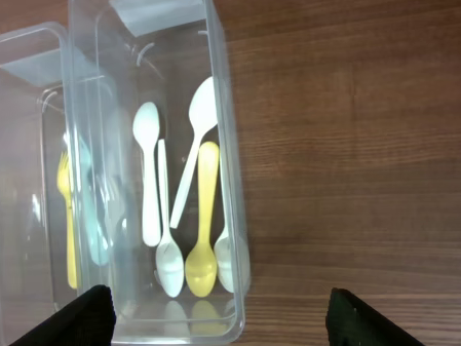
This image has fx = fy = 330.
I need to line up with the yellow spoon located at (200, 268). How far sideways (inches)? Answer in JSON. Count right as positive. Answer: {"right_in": -0.8}
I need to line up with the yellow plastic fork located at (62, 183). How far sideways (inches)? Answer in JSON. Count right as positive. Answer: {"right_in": -7.6}
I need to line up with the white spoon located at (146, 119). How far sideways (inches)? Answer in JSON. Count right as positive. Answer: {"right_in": -3.3}
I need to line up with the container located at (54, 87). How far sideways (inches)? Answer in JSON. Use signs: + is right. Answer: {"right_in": -8.1}
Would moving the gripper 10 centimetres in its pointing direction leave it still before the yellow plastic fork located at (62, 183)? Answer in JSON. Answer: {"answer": true}
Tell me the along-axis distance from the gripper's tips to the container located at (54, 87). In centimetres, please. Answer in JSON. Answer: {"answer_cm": 34.5}
